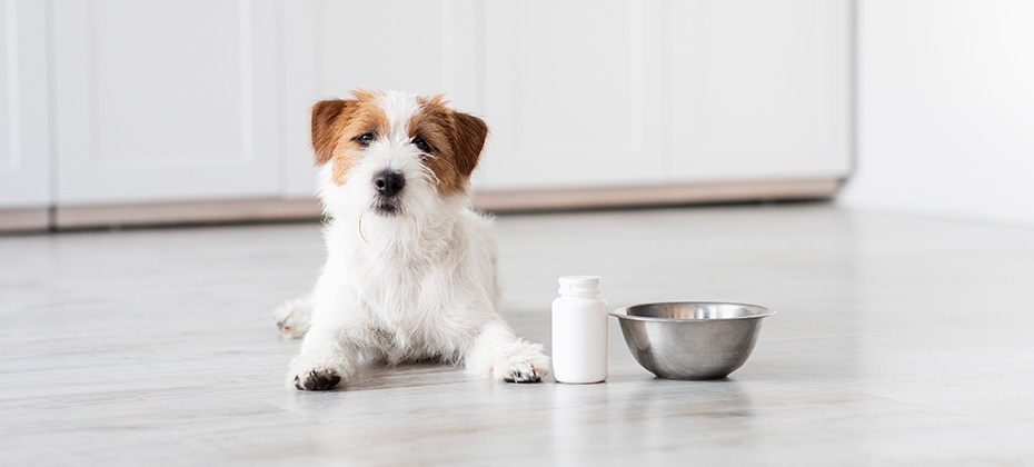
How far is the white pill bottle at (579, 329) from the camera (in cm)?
200.2
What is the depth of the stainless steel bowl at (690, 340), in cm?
199.6
